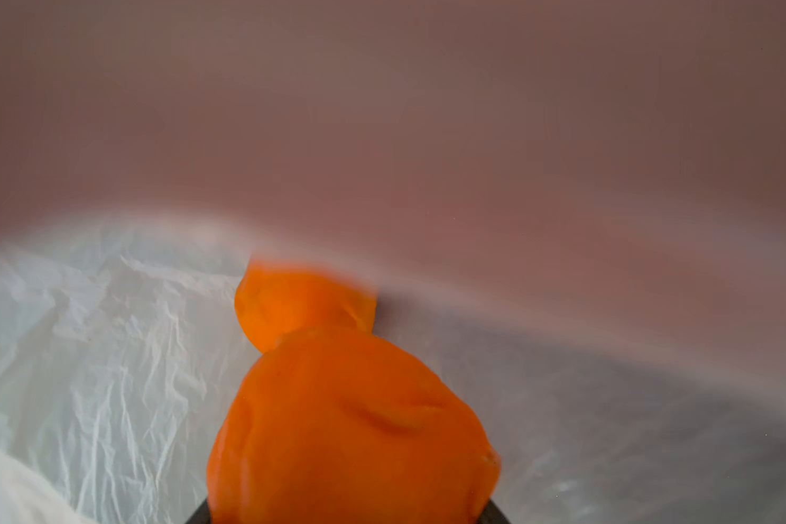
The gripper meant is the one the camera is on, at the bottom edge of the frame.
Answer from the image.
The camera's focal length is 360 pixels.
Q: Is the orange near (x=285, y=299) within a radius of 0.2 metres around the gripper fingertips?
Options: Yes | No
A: Yes
